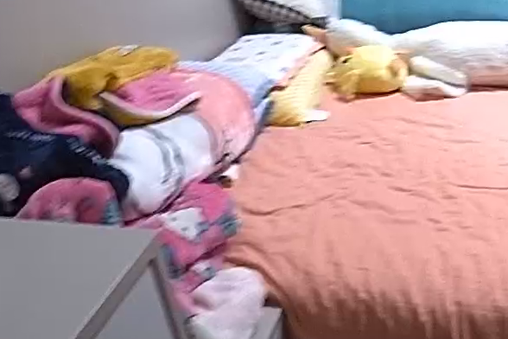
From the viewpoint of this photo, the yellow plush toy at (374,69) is 1339 millimetres away.
